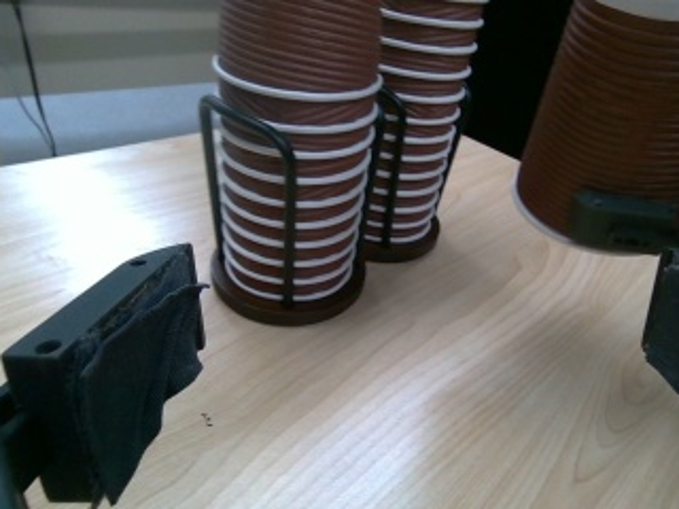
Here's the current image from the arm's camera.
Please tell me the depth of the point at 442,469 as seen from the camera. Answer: It's roughly 22.3 centimetres from the lens.
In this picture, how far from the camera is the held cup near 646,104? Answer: Close to 17.3 centimetres.
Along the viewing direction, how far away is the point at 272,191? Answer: About 24.6 centimetres from the camera.
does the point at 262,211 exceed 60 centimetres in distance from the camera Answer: No.
